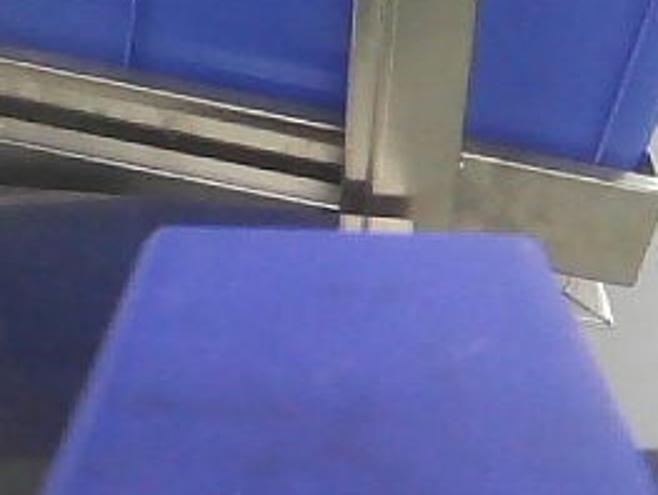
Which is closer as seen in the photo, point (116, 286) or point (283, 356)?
point (283, 356)

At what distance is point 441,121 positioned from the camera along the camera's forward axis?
65.8 centimetres

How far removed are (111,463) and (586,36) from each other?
659mm

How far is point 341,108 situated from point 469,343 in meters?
0.643

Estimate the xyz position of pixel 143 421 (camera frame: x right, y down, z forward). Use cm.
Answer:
(-1.3, 1.2, 8.9)

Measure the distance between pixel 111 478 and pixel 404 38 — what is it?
0.571 metres

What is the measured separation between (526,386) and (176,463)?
0.088 feet

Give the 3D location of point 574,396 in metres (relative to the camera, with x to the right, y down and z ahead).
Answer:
(0.018, 0.011, 0.091)

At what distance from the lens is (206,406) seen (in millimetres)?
91

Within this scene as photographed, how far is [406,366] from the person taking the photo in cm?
9.6

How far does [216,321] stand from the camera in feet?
0.336

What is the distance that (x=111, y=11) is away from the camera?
0.717 meters

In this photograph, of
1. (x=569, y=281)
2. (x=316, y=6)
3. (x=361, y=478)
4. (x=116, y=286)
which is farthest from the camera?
(x=569, y=281)

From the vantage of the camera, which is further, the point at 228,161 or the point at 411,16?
the point at 228,161

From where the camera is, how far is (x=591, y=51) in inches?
28.02

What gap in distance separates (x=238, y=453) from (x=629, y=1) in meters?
0.654

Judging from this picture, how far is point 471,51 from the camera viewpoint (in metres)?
0.634

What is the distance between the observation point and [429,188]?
680 millimetres

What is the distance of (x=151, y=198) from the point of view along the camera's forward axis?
27.16 inches

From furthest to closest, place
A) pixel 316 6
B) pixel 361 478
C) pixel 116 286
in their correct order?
pixel 316 6
pixel 116 286
pixel 361 478

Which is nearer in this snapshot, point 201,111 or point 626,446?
point 626,446

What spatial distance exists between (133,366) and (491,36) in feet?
2.088

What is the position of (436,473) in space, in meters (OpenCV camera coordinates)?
(0.007, 0.015, 0.083)
